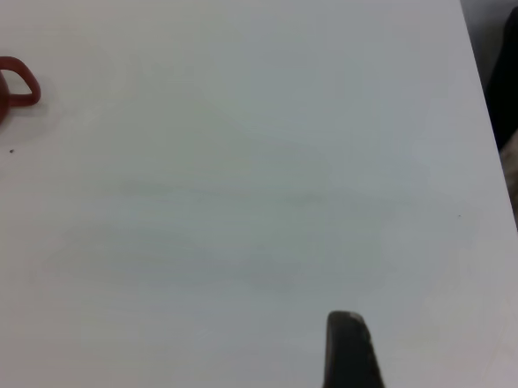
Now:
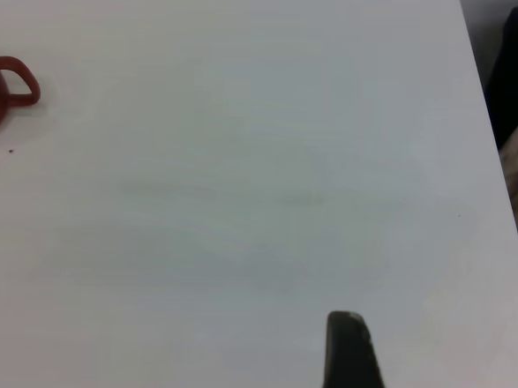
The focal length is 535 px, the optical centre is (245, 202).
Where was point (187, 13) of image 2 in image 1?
[187, 14]
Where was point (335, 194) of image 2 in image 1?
[335, 194]
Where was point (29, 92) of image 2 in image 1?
[29, 92]
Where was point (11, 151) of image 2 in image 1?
[11, 151]
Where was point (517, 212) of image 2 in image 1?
[517, 211]
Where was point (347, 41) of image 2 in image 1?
[347, 41]
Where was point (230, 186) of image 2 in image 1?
[230, 186]
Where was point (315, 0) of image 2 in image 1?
[315, 0]
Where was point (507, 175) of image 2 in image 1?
[508, 174]
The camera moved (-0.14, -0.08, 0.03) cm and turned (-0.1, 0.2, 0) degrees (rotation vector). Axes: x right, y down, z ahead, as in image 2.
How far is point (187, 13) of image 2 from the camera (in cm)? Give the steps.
Same point in image 1: (187, 14)
Lens distortion: small
Without the rotation = (187, 14) rotated by (0.1, -0.2, 0) degrees = (185, 13)
Disparity in x = 185 - 187 = -2 px, too small to triangulate
Depth ≈ 62.1 cm
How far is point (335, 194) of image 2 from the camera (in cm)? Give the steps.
Same point in image 1: (335, 194)
Lens distortion: small
Without the rotation = (335, 194) rotated by (0.1, -0.2, 0) degrees = (333, 193)
Disparity in x = 333 - 335 = -2 px, too small to triangulate
Depth ≈ 51.0 cm
